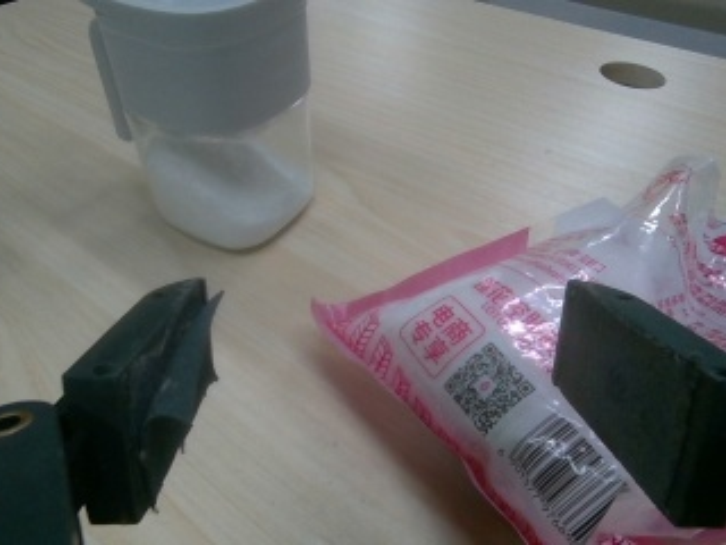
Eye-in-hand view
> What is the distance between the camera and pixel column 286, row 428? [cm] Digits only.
19
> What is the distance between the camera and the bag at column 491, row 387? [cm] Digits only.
15
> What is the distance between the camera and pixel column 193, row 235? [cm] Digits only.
25
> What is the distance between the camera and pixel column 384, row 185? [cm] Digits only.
29
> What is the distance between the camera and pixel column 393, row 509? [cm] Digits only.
17
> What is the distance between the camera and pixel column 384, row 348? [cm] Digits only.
19
